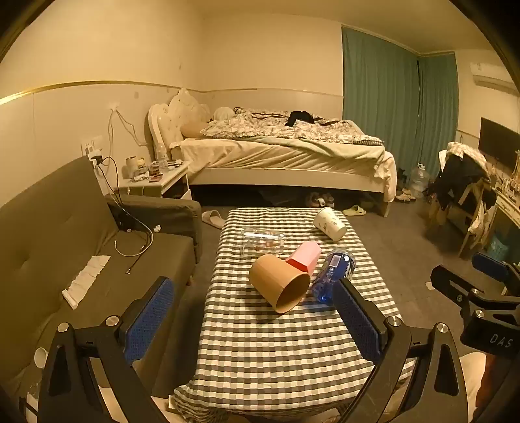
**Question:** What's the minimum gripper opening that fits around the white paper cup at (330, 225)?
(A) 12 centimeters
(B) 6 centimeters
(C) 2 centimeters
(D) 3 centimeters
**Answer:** (B) 6 centimeters

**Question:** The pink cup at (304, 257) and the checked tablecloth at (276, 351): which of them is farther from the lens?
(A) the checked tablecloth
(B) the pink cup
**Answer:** (B) the pink cup

